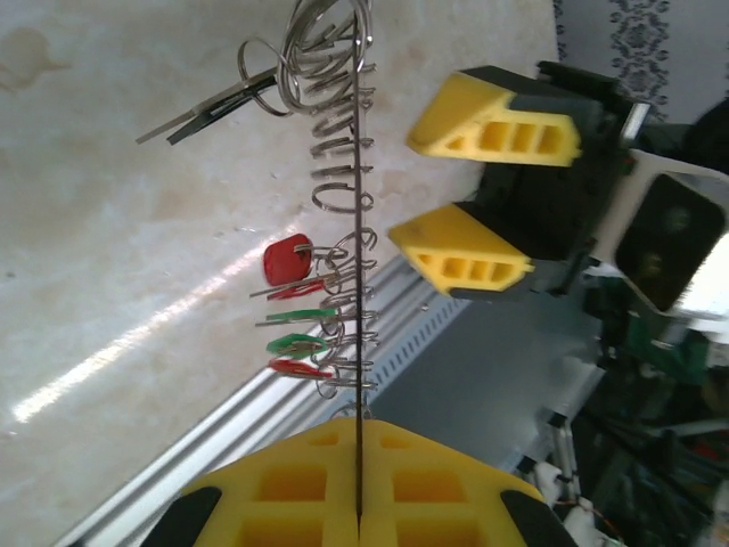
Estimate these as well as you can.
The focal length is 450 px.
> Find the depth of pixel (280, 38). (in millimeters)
roughly 354 millimeters
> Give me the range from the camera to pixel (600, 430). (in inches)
roughly 102.6 inches
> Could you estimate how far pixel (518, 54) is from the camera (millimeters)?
roughly 555 millimeters
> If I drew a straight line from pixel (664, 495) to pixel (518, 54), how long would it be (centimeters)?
roughly 314.7 centimeters
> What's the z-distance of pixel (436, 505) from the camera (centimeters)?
roughly 6.1 centimeters
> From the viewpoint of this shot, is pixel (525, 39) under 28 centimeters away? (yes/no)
no
